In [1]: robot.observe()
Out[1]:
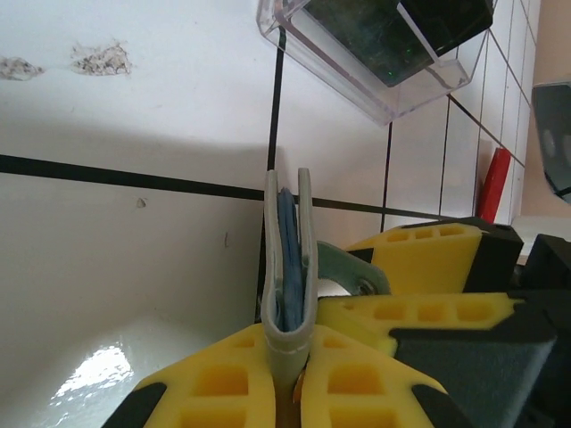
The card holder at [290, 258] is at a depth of 8.6cm.
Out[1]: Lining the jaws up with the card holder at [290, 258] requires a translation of 0.0cm right and 2.5cm up.
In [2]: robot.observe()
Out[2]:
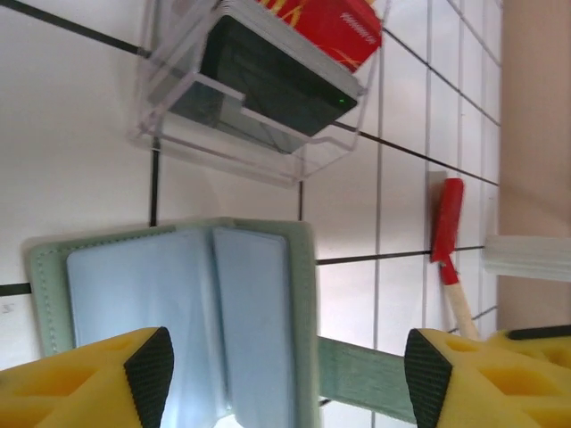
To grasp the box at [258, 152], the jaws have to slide left.
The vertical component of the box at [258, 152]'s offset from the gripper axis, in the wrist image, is 1.4cm up.
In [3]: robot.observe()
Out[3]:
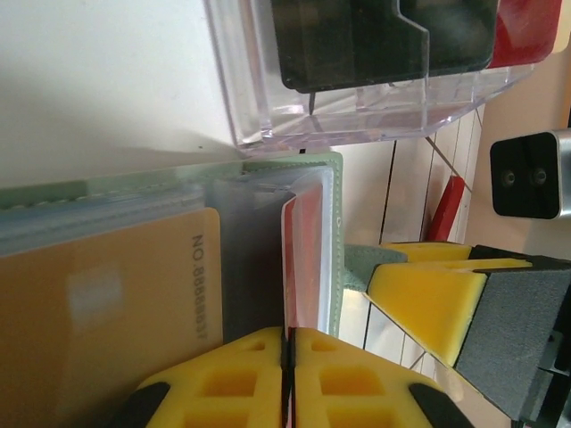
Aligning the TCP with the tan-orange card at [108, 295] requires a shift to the left.
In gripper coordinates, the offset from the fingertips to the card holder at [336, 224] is 1.9cm right, 0.8cm up and 5.4cm forward.
